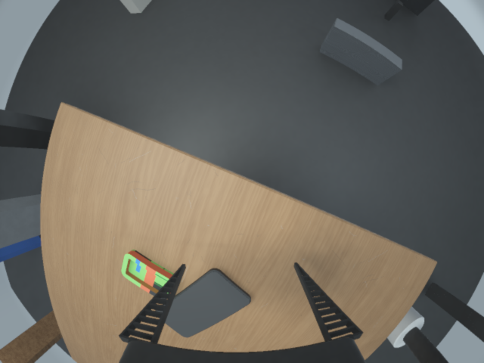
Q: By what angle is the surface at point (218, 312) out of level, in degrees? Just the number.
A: 0
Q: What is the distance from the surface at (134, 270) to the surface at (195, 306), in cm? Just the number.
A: 10
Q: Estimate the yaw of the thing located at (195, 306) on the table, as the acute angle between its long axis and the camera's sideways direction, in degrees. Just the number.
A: 44
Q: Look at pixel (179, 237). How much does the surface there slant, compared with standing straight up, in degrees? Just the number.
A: 90
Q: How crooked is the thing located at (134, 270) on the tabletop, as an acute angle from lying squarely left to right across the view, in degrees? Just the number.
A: 26
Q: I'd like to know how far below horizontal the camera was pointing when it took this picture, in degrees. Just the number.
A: 86
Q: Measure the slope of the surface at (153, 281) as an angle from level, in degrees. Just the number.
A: 1
